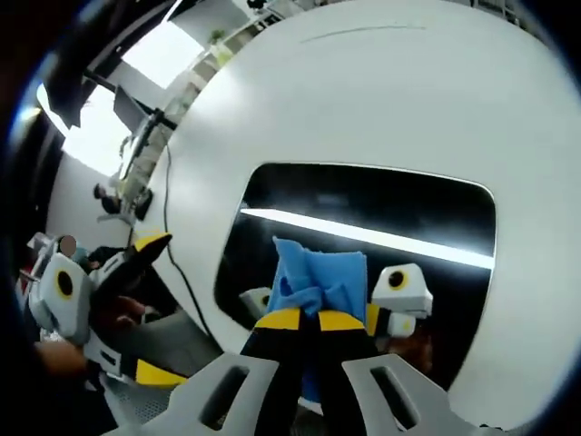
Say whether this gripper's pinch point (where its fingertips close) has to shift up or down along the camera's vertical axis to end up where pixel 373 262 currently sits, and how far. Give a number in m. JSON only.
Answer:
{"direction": "up", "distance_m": 0.028}

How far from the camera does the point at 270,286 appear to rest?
0.504 feet

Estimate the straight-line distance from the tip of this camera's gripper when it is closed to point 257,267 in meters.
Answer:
0.064

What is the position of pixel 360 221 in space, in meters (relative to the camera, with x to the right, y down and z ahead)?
(0.044, 0.000, 0.133)

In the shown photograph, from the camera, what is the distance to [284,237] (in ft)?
0.526

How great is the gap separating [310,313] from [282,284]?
28mm

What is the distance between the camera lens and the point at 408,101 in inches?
5.64

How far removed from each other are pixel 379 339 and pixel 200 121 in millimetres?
538

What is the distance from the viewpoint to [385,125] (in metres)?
0.150

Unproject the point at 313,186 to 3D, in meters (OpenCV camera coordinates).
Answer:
(0.012, -0.030, 0.161)

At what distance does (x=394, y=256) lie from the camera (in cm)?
11.5

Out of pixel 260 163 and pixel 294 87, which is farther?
pixel 294 87

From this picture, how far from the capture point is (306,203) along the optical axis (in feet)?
0.525

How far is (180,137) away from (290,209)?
0.507 m

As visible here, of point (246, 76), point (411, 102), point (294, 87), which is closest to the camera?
point (411, 102)

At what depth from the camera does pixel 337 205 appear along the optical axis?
14.6cm

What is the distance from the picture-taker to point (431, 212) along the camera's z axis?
0.109 m

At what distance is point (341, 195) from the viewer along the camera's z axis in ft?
0.480

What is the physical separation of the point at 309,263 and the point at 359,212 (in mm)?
53

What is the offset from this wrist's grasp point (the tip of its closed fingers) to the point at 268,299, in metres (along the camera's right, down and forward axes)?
(-0.038, 0.010, 0.023)

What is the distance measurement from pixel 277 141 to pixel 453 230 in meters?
0.198

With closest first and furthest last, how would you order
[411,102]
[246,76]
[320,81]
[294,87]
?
[411,102] → [320,81] → [294,87] → [246,76]

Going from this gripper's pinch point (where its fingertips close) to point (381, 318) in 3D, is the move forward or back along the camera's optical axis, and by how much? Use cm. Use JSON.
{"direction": "back", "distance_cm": 2.3}

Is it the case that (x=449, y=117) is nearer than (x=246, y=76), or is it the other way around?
(x=449, y=117)

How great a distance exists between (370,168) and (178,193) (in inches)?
13.25

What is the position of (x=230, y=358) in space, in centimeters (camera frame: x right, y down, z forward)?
(-2.6, 5.1, 5.5)
